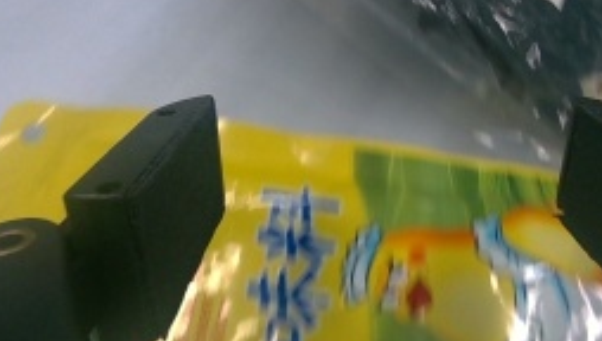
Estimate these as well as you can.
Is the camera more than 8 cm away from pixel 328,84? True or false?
True
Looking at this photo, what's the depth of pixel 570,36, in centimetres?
15.4
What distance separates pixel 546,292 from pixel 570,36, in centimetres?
8.6
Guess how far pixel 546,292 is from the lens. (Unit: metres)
0.118
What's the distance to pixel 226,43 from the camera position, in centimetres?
19.0
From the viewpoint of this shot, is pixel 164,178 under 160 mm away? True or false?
True
